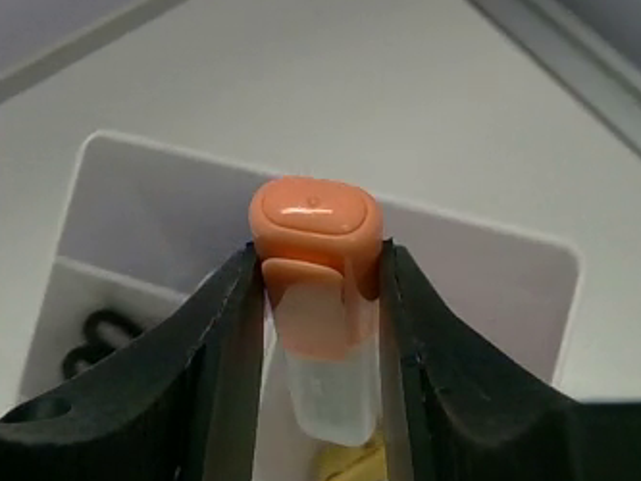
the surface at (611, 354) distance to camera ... 14.0 inches.
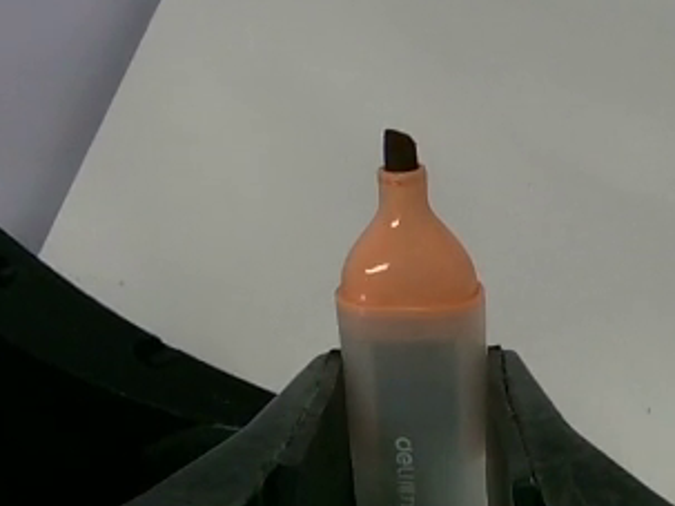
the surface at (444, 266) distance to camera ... 5.3 inches.
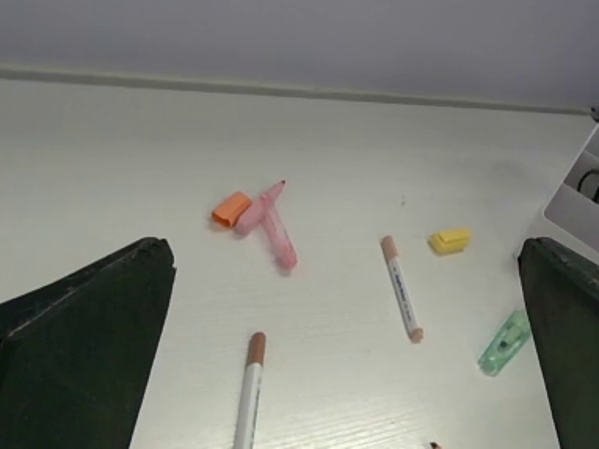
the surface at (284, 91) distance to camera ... 31.3 inches.
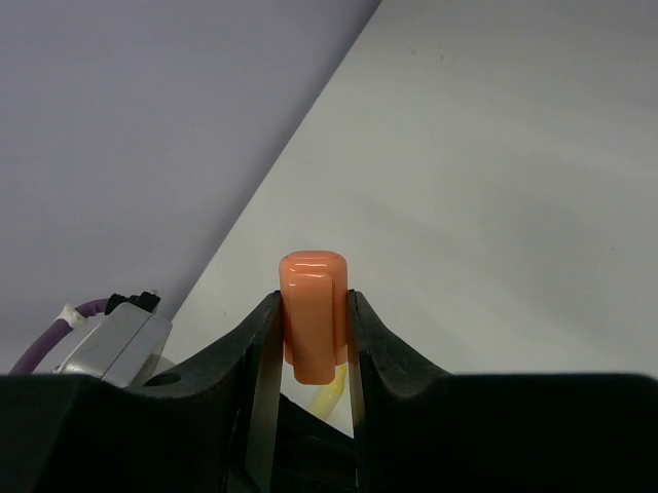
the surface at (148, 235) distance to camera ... 22.7 inches.
